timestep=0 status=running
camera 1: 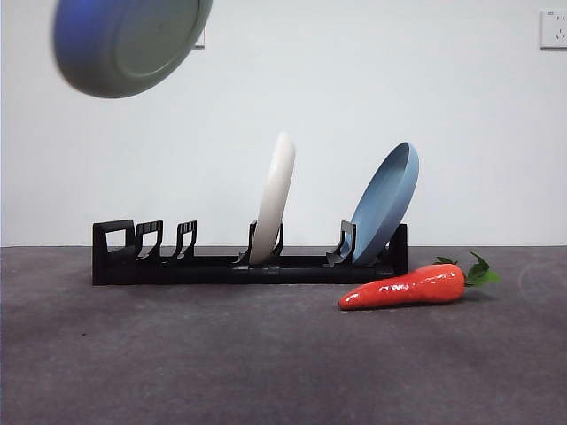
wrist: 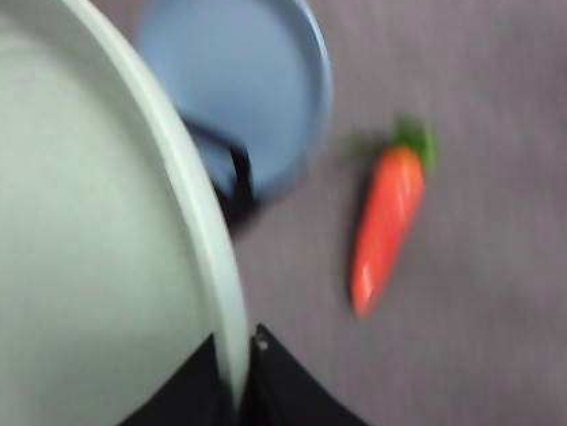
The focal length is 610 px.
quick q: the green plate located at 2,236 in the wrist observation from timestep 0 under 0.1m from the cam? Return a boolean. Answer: False
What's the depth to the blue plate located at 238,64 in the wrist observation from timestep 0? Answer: ~0.516m.
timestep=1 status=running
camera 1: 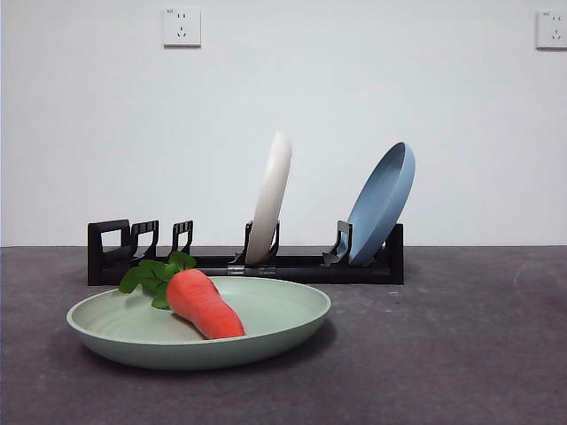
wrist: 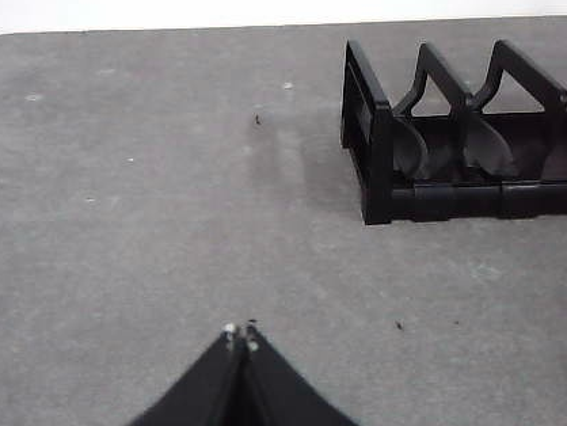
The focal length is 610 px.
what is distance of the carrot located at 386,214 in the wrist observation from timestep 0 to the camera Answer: ~0.512m.
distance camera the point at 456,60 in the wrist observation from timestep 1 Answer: ~0.639m.
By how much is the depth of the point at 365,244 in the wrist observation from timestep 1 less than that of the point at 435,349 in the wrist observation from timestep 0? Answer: 0.098m.
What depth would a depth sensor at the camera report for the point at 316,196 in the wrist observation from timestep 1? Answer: ~0.417m.
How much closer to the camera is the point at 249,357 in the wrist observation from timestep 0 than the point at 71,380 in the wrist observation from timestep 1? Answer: 0.165m.
